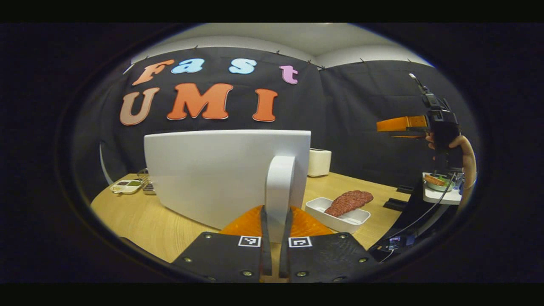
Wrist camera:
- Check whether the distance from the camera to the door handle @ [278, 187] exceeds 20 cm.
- No.
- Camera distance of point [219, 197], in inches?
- About 6.5 in.
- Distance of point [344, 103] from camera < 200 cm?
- Yes.
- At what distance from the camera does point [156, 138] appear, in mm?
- About 156 mm.
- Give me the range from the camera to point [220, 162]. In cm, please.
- About 14.8 cm.
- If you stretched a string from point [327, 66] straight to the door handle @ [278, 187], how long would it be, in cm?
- About 160.4 cm.
